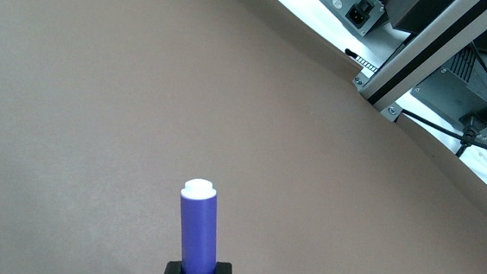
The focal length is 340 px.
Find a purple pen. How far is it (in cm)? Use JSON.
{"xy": [198, 195], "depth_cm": 13.6}
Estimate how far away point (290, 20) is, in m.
0.461
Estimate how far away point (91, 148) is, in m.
0.312
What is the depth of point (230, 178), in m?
0.336
